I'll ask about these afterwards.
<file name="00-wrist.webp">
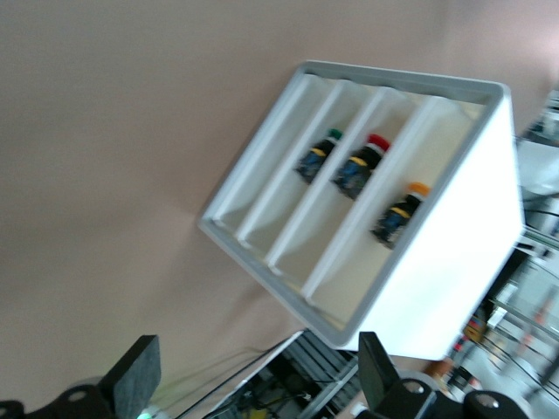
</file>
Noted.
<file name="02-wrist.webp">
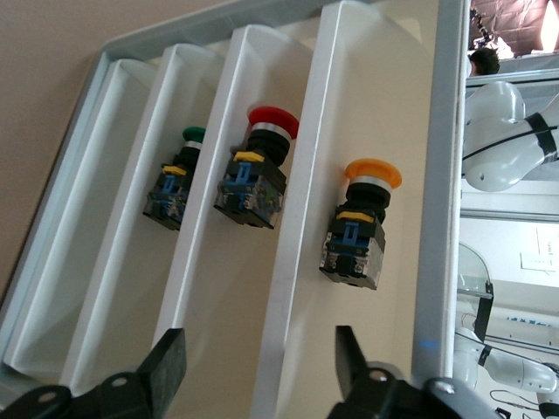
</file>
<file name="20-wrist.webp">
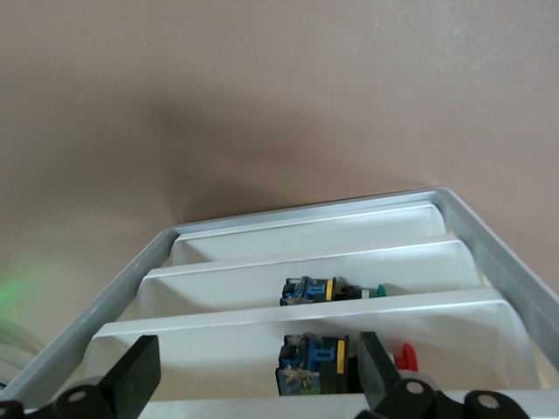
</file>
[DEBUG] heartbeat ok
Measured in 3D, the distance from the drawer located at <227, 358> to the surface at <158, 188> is twenty centimetres.
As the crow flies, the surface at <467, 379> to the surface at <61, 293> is forty-six centimetres.
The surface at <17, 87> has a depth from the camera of thirty-three centimetres.
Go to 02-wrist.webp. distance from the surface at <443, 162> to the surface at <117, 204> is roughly twenty centimetres
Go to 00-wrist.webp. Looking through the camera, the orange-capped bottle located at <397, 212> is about thirty-seven centimetres away.
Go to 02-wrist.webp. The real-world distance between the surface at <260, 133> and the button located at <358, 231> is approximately nine centimetres.
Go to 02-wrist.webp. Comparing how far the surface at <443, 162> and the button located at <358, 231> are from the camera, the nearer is the surface at <443, 162>.
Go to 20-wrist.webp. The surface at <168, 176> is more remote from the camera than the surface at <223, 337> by thirteen centimetres.
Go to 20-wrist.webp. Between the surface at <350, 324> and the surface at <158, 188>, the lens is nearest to the surface at <350, 324>.
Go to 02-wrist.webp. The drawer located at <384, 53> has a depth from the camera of twenty-one centimetres.
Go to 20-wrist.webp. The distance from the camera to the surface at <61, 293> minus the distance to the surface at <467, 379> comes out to twenty-four centimetres.
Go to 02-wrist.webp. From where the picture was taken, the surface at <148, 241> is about twenty-four centimetres away.
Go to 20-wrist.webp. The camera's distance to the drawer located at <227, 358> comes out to twenty-one centimetres.
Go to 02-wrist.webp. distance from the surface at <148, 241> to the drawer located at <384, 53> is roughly twenty-one centimetres
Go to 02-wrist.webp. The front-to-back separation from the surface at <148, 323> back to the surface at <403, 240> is four centimetres.
